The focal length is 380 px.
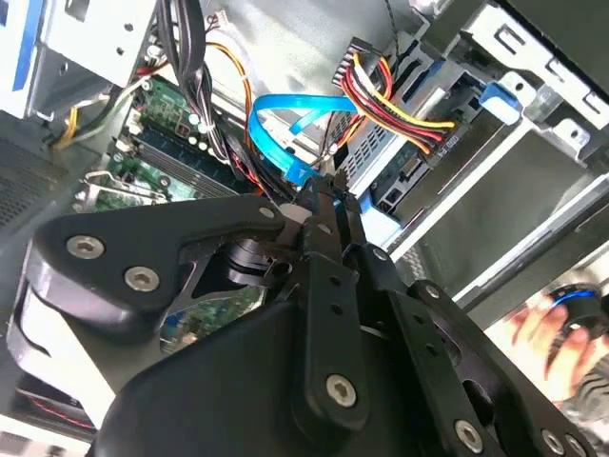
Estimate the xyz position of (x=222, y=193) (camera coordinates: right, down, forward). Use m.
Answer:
(-0.070, -0.029, 0.328)

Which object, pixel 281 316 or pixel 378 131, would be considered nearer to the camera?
pixel 281 316

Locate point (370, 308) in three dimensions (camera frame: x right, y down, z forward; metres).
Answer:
(0.019, 0.023, 0.107)

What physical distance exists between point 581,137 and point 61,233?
0.643 feet

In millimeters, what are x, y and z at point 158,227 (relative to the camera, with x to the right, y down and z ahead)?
(-32, 0, 83)

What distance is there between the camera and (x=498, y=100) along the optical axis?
0.152m

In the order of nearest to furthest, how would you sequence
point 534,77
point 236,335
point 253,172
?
point 236,335 → point 534,77 → point 253,172

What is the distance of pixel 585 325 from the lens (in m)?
0.384

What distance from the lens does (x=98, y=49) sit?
0.147 meters

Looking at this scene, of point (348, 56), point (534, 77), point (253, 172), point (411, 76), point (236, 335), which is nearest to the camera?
point (236, 335)

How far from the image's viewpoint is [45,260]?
63 mm

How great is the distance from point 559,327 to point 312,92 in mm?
340

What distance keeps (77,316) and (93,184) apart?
28.9 cm

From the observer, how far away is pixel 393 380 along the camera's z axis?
8.0cm

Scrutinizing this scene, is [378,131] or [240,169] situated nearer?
[378,131]

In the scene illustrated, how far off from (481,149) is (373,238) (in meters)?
0.067

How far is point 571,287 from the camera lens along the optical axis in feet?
1.300

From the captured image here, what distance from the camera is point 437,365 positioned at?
0.261 ft

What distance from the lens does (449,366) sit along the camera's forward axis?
81 mm

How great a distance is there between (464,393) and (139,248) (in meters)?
0.071

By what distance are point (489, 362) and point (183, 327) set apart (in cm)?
38.7

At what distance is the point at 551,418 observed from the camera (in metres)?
0.085

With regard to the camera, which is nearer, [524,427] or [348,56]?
[524,427]
